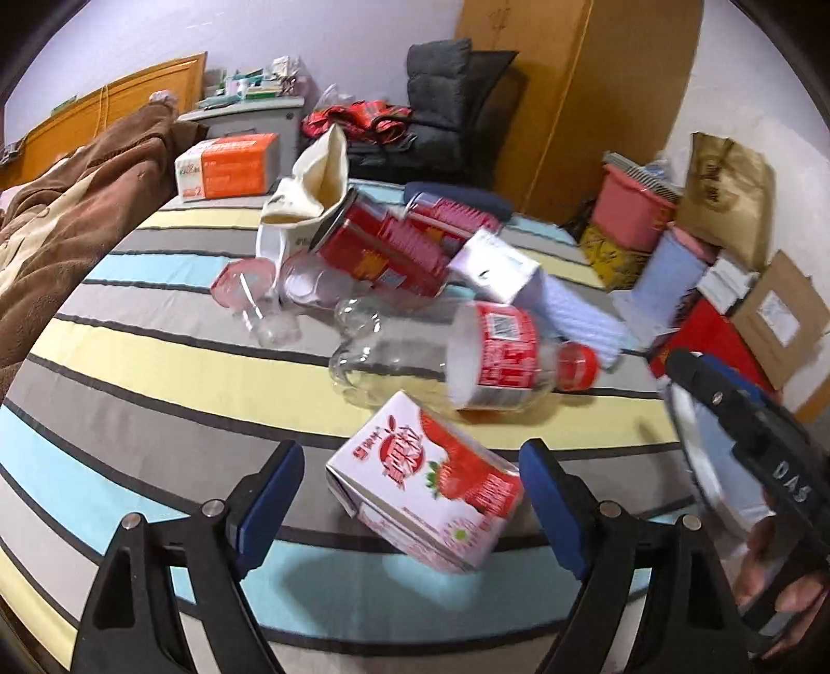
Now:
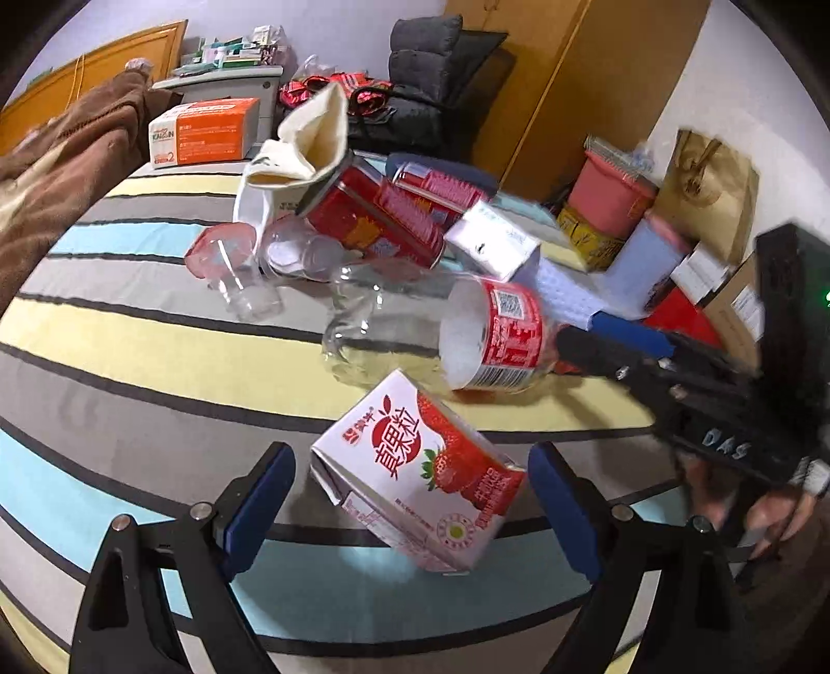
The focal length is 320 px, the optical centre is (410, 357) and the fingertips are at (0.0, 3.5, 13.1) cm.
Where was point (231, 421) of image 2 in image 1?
[250, 435]
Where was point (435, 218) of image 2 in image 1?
[445, 245]
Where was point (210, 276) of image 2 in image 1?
[234, 306]
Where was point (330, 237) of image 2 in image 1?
[341, 269]
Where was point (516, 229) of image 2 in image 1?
[517, 254]
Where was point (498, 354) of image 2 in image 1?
[493, 375]
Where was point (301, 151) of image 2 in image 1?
[310, 191]
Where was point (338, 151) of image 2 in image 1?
[342, 191]
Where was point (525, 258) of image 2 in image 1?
[525, 281]
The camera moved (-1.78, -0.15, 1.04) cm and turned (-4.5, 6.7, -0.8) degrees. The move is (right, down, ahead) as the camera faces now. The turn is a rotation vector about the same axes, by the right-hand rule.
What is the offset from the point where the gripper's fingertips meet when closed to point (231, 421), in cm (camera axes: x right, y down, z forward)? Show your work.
In image 1: (250, 435)
Lens distortion: significant, but it mostly cancels in the depth
Without the rotation = (250, 435) rotated by (4.5, -6.7, 0.8) degrees = (202, 411)
Parallax in x = 202 - 231 = -29 px
Pixels from centre = 202 - 410 = -208 px
Depth = (focal length * move right - pixels from centre * move ahead) / parallax = (320 * (-1.78) - (-208) * 1.04) / (-29) = (-569.6 - (-216.32)) / (-29) = -353.28 / (-29) = 12.2 cm
Right of the camera ~ -7.8 cm
Down from the camera ~ 2.8 cm
From the fingertips = (right, down, depth) - fingertips = (-7.8, 2.8, 12.2) - (0.0, 3.5, 13.1) = (-7.8, -0.7, -0.9) cm
Is that point where the fingertips would close? no
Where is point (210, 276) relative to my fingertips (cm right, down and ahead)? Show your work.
In image 1: (234, 306)
Lens distortion: too large to triangulate
Depth by eye ~ 14.4 cm
Right of the camera ~ -10.7 cm
Down from the camera ~ -4.4 cm
From the fingertips = (right, down, depth) - fingertips = (-10.7, -4.4, 14.4) - (0.0, 3.5, 13.1) = (-10.7, -7.9, 1.3) cm
Is that point where the fingertips would close? no
